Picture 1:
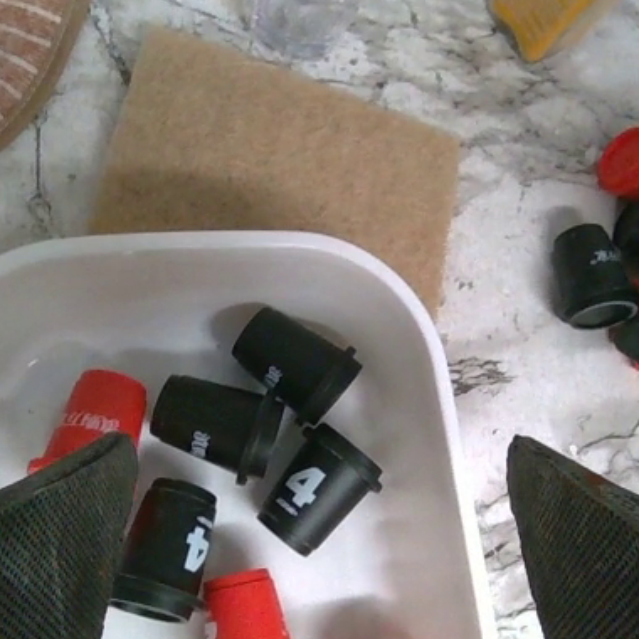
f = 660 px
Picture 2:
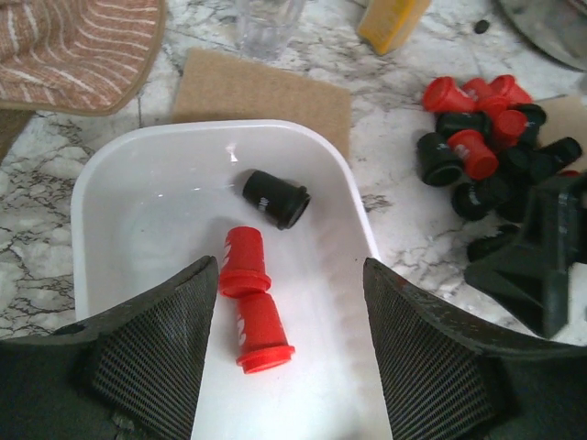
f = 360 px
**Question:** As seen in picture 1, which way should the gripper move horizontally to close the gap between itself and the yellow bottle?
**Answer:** right

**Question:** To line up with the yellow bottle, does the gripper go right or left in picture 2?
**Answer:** right

